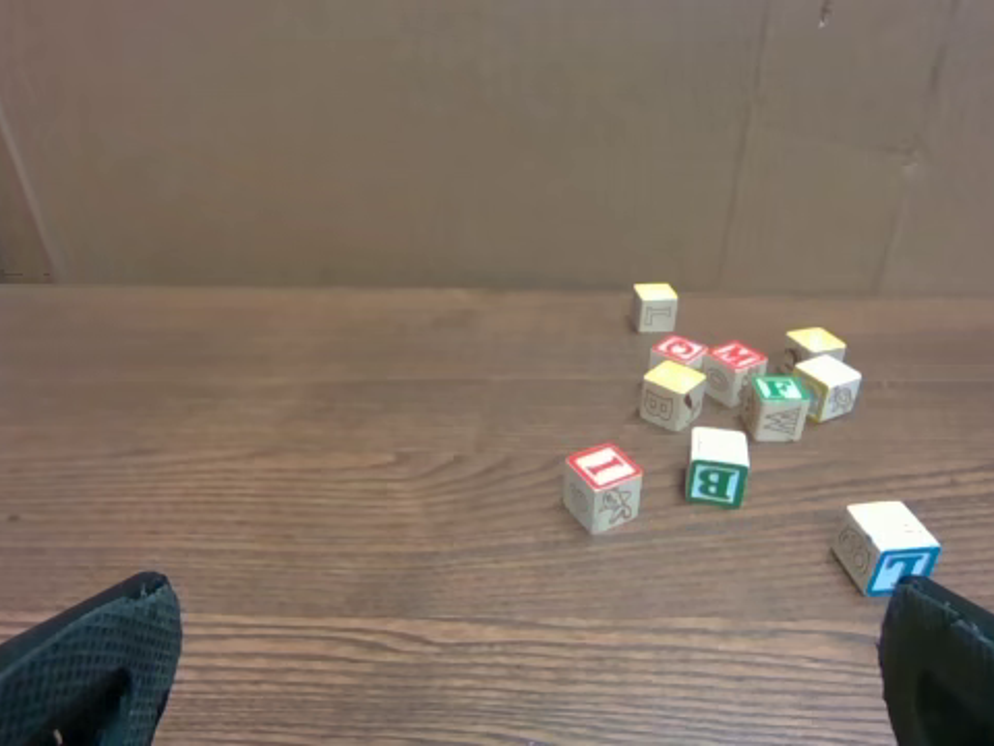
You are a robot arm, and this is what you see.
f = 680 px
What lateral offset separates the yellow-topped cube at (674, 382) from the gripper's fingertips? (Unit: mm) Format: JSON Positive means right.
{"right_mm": 94}
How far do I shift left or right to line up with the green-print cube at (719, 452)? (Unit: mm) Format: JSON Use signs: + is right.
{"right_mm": 105}
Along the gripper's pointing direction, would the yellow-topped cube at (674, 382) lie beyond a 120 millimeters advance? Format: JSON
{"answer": true}
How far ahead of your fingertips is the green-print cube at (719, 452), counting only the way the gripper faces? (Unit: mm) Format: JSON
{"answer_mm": 232}
